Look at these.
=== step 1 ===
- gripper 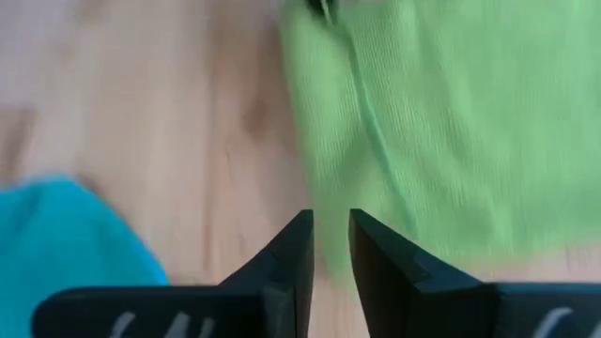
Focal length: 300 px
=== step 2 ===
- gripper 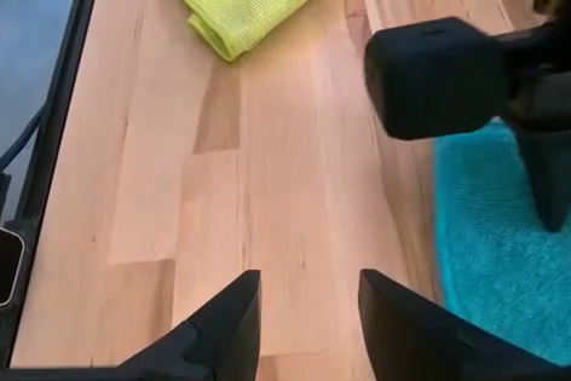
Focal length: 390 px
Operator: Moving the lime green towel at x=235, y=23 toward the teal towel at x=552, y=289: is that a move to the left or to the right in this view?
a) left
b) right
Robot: b
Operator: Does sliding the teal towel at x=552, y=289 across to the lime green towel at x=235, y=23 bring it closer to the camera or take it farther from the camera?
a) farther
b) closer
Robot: a
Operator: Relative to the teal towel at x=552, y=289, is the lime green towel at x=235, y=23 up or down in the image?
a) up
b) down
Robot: a
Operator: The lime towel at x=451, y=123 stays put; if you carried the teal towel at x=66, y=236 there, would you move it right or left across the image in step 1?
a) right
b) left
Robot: a
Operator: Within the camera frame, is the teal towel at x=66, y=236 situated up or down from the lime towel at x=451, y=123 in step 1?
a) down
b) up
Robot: a
